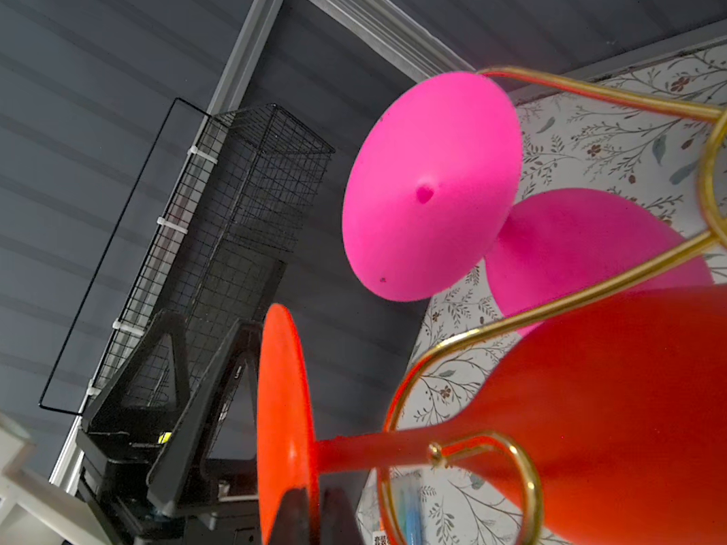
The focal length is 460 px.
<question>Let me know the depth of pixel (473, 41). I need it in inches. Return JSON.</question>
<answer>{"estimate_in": 26.1}</answer>
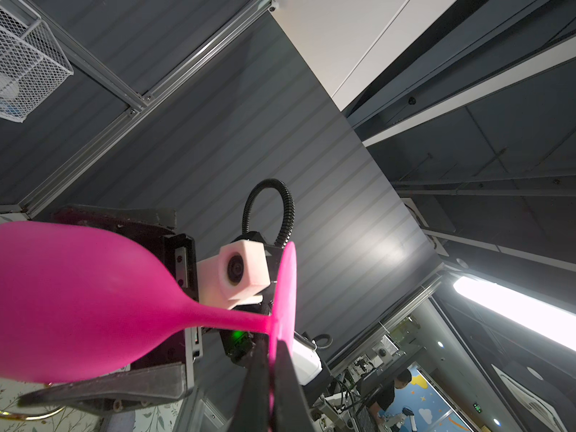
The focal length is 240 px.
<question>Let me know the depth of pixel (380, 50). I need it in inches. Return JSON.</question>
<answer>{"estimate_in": 81.5}</answer>
